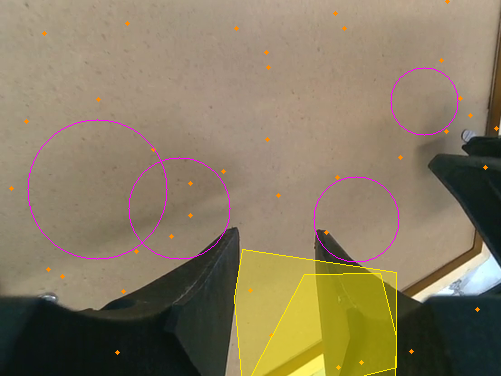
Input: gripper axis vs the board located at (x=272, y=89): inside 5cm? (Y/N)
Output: Y
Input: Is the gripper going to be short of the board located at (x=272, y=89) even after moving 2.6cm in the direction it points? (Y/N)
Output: Y
